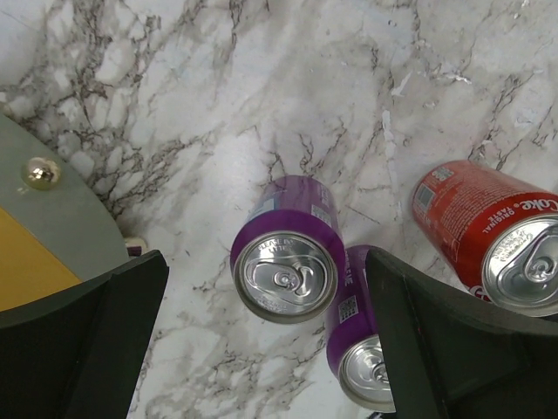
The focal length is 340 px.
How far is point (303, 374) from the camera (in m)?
0.34
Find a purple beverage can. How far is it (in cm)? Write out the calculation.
Position in the image: (288, 250)
Endpoints: (230, 262), (341, 239)
Size in pixels = √((341 - 230)² + (262 - 239)²) = 113 px
Real size ≈ 5.9 cm
Distance from the camera = focal length × real size / size in pixels = 340 × 5.9 / 113 = 17.8 cm
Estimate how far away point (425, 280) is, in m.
0.10
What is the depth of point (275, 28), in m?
0.24
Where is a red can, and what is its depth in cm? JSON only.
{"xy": [491, 222], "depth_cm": 16.5}
